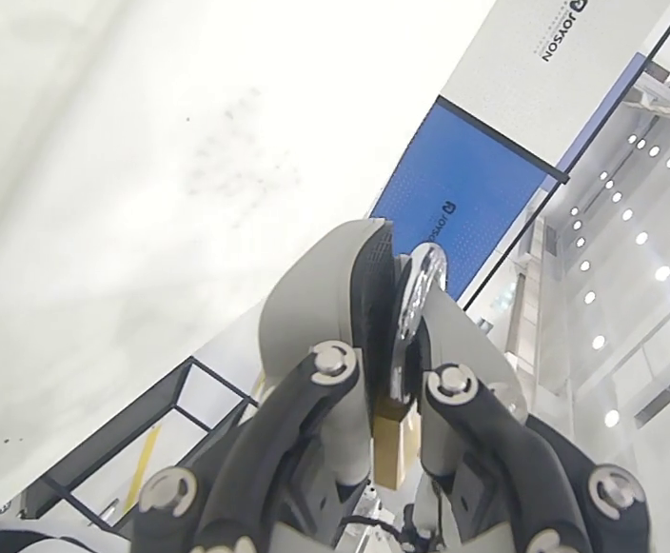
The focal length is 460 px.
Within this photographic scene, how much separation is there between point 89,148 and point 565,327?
1131.6 centimetres

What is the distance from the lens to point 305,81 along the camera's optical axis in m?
0.25

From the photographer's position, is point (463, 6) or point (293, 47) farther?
point (463, 6)

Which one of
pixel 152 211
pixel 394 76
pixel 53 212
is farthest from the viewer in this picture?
pixel 394 76

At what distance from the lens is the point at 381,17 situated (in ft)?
0.93

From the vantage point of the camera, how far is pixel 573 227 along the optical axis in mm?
10896

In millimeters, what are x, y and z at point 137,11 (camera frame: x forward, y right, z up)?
(142, -59, 79)

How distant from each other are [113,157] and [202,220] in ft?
0.29

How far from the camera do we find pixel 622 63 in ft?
7.65

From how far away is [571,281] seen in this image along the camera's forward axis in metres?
10.43

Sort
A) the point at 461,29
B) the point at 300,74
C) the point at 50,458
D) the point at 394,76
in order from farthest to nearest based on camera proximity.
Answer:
the point at 461,29 → the point at 394,76 → the point at 50,458 → the point at 300,74

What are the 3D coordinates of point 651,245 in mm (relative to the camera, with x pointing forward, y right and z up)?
(9017, 6898, 684)

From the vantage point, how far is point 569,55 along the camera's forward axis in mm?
2448

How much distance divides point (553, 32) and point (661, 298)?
819.1 cm

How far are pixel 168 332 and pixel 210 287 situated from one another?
4.2 centimetres

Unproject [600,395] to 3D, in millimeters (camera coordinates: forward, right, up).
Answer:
(8659, 5413, -2463)

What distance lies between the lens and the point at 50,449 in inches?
11.92

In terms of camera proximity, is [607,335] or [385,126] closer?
[385,126]

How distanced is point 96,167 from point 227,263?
0.564 feet

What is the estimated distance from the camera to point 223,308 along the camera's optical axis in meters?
0.41

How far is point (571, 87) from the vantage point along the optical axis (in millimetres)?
2504

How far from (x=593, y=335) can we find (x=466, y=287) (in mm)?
7782

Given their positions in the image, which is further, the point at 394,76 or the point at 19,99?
the point at 394,76
